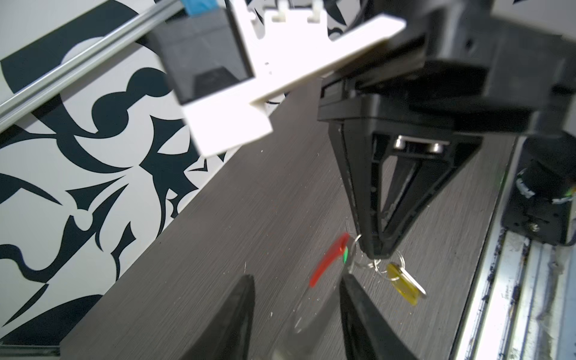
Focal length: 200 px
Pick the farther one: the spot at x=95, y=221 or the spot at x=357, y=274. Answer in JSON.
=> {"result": "spot at x=95, y=221"}
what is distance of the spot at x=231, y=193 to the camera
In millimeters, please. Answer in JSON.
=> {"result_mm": 640}
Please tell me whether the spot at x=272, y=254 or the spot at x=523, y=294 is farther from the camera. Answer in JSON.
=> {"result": "spot at x=272, y=254"}
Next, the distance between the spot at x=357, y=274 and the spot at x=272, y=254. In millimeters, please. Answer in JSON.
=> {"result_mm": 192}
